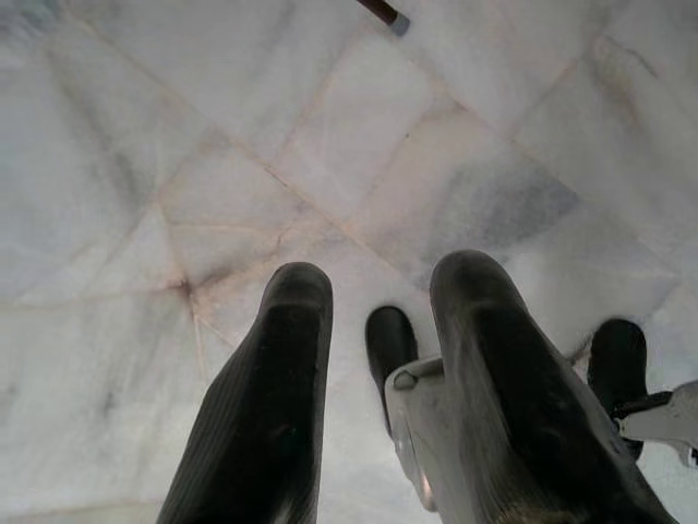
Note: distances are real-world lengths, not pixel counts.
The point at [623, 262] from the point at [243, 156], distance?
566 millimetres.

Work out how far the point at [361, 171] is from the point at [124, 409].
499 millimetres.

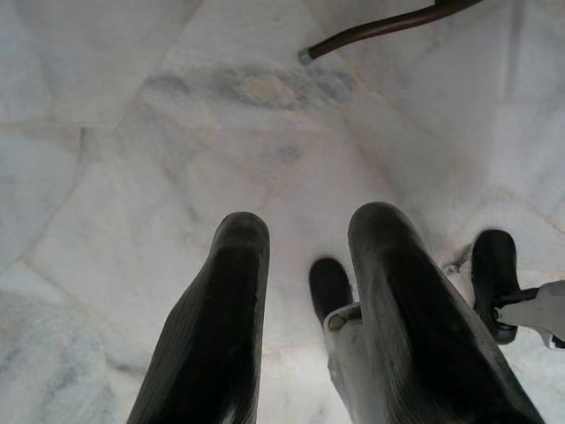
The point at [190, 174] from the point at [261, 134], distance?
150 millimetres.

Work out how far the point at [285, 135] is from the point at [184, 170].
196 millimetres.

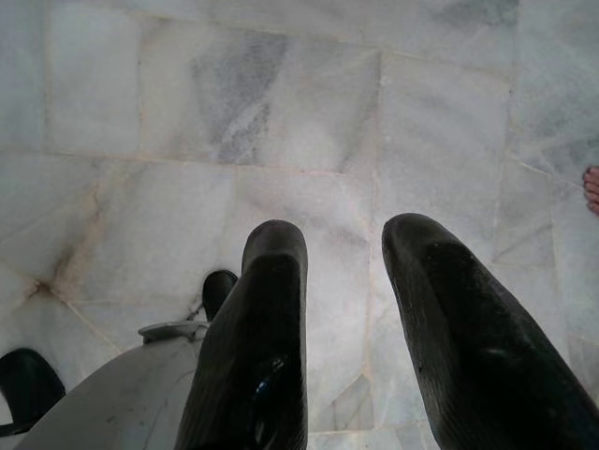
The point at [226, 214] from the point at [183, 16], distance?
355 millimetres.

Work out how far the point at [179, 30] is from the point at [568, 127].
770 millimetres.

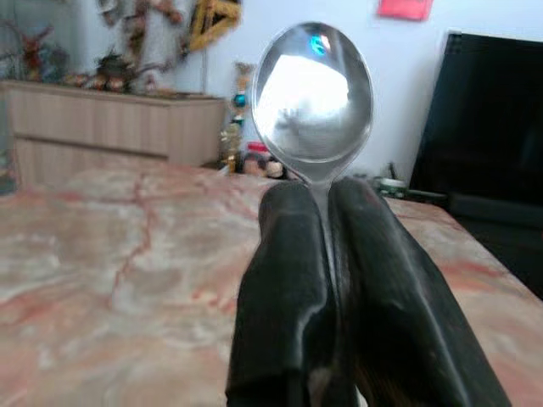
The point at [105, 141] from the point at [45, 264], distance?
775 millimetres.

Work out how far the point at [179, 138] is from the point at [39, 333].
882 millimetres.

